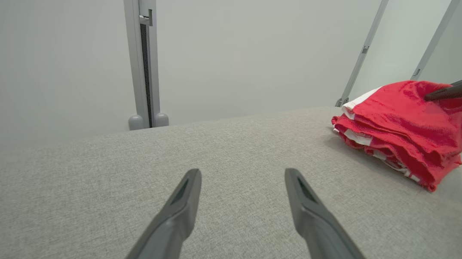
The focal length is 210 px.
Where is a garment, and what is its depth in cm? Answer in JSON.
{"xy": [412, 131], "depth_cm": 28.7}
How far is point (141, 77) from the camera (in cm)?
55.2
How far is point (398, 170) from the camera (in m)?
0.303
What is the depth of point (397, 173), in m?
0.305
